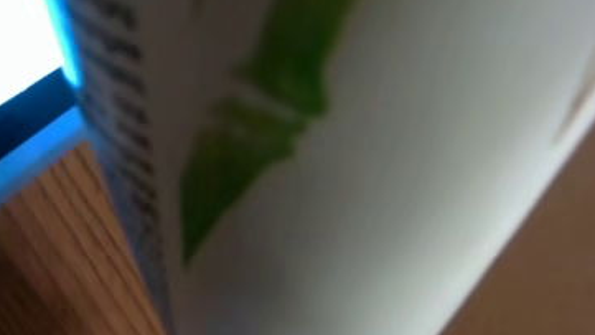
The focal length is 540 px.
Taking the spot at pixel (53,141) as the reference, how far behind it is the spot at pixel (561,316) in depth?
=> 16.2 cm.
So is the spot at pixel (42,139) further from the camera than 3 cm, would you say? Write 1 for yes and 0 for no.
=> 1
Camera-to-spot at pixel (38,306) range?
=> 16.9 cm.
